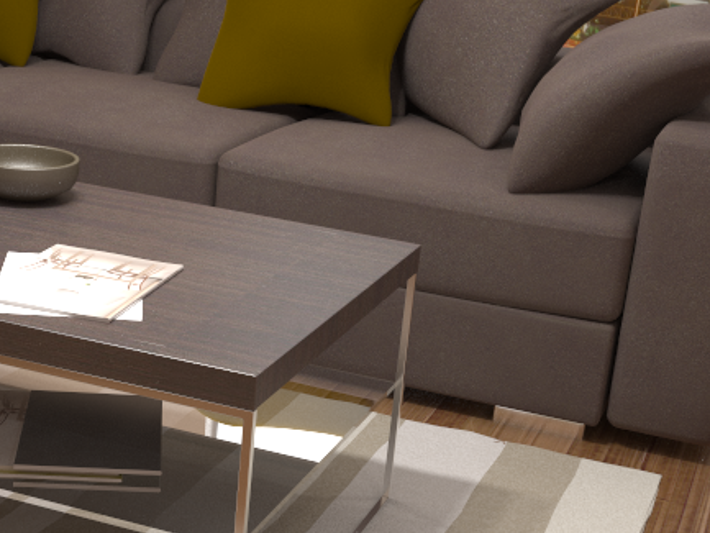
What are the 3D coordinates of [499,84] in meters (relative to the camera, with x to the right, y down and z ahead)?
(0.36, -0.46, 3.75)

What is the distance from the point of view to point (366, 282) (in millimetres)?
2584

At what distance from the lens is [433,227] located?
11.2 ft

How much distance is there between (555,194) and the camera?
11.3ft

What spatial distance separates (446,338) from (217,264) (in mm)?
1010

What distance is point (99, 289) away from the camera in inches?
93.6

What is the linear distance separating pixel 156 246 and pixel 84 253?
159 mm

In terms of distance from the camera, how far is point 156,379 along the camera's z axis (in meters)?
2.14

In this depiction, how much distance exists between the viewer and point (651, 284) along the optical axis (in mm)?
3292

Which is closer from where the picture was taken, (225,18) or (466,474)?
(466,474)

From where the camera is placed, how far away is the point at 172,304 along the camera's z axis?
2.36 m

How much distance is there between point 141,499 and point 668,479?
4.73 ft

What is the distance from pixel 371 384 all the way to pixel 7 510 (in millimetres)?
761

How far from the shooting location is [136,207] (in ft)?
9.61

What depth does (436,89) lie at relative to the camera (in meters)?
3.96

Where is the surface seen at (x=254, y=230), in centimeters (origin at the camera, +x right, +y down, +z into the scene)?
(-20, -7, 285)

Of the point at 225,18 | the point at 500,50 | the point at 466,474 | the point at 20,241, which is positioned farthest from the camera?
the point at 225,18

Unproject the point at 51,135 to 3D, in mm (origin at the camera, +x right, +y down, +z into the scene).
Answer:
(-766, -330, 3684)

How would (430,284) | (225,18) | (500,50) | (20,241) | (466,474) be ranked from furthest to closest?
(225,18), (500,50), (430,284), (466,474), (20,241)

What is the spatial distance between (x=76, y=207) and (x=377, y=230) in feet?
2.75

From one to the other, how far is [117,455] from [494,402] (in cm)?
129

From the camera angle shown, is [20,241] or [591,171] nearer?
[20,241]

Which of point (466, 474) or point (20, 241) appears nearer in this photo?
point (20, 241)
